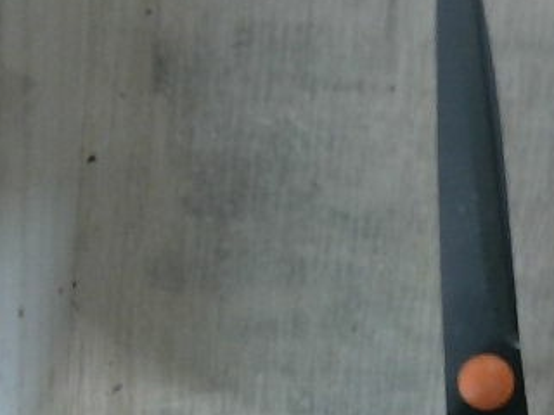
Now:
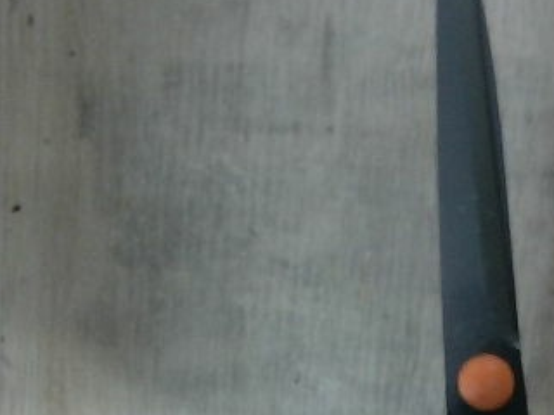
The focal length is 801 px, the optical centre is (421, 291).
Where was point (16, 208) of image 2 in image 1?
[91, 158]
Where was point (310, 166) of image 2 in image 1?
[372, 123]
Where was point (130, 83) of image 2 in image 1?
[203, 41]
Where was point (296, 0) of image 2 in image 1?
out of view
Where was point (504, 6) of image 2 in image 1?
out of view
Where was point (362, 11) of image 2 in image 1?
out of view
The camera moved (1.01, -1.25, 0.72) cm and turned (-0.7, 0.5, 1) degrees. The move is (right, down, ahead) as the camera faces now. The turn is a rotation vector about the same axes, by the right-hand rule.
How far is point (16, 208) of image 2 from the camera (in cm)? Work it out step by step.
Match in image 1: (91, 158)
Lens distortion: small
Corrected for the turn = (91, 158) rotated by (0.7, -0.5, -1) degrees = (80, 153)
Parallax in x = 80 - 16 = 64 px
Pixels from centre = 80 - 421 = -341 px
Depth = (focal length * move right - pixels from centre * move ahead) / parallax = (801 * 1.01 - (-341) * 0.72) / 64 = (809.01 - (-245.52)) / 64 = 1054.53 / 64 = 16.5 cm
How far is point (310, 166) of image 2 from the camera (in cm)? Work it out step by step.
Match in image 1: (372, 123)
Lens distortion: small
Corrected for the turn = (372, 123) rotated by (0.7, -0.5, -1) degrees = (362, 114)
Parallax in x = 362 - 310 = 52 px
Pixels from centre = 362 - 421 = -59 px
Depth = (focal length * move right - pixels from centre * move ahead) / parallax = (801 * 1.01 - (-59) * 0.72) / 52 = (809.01 - (-42.48)) / 52 = 851.49 / 52 = 16.4 cm
